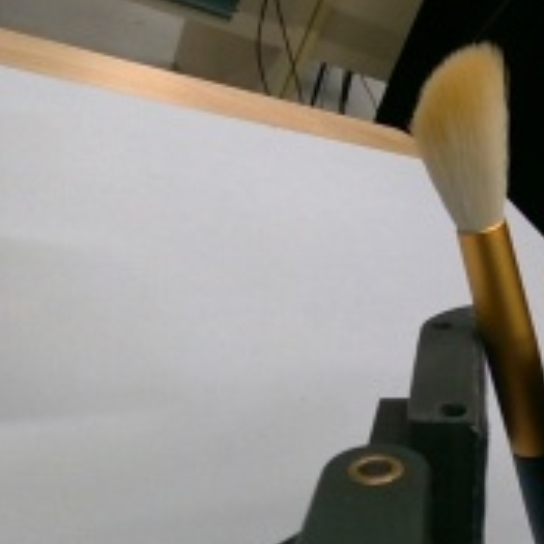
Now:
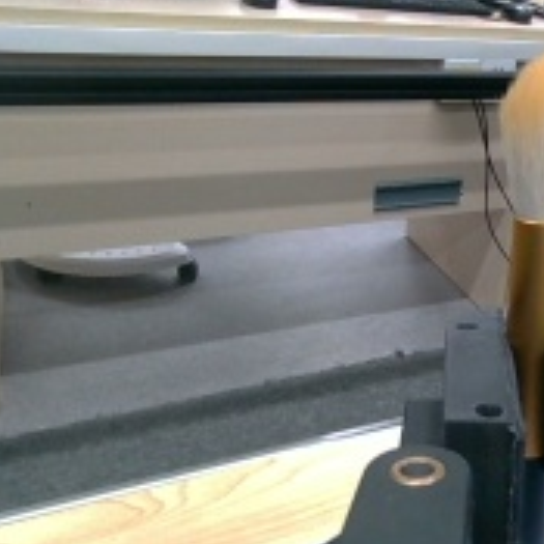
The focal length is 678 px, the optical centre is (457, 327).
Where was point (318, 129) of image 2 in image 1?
out of view
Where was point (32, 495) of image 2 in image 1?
out of view
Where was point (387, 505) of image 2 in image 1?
on the gripper
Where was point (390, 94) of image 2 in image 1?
out of view
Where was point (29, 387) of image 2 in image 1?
out of view
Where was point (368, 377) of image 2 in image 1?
hidden
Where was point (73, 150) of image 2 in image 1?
out of view
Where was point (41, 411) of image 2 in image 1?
out of view
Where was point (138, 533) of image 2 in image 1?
out of view
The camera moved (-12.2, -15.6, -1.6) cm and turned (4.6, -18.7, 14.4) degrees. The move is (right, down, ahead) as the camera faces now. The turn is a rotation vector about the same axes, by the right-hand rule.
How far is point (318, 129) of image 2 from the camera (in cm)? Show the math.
In image 1: out of view, so can't triangulate
Depth by eye ~ 129.5 cm
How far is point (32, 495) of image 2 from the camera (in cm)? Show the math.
In image 1: out of view, so can't triangulate
Depth by eye ~ 111.9 cm
